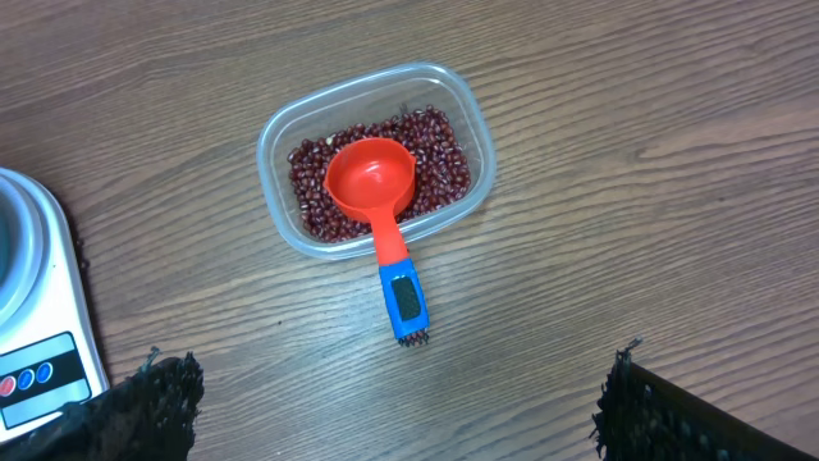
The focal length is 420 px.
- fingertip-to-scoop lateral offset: 0.028m left
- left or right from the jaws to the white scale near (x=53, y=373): Left
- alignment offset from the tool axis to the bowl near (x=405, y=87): 0.003m left; 0.038m up
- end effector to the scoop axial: 0.239m
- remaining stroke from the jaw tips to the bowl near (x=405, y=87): 0.250m
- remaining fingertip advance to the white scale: 0.168m
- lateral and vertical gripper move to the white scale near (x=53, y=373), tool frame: 0.273m left; 0.162m down
